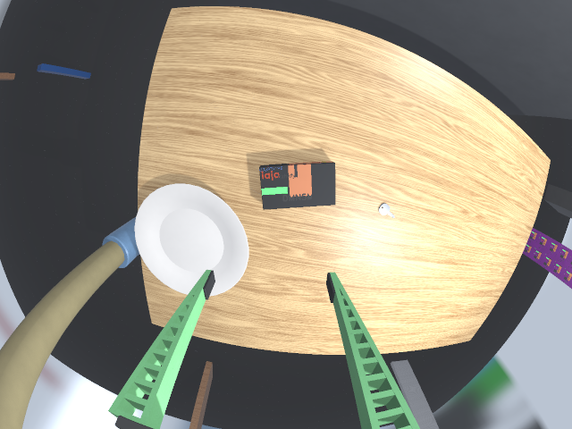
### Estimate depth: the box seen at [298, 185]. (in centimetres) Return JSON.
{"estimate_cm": 38.6}

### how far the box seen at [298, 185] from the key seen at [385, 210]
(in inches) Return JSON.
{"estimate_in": 7.7}

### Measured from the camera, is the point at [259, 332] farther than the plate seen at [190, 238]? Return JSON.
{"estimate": true}

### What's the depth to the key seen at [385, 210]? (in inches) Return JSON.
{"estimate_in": 17.1}

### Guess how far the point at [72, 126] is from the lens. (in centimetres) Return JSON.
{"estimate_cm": 106.5}

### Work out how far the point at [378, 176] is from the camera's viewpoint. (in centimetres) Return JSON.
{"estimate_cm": 41.5}

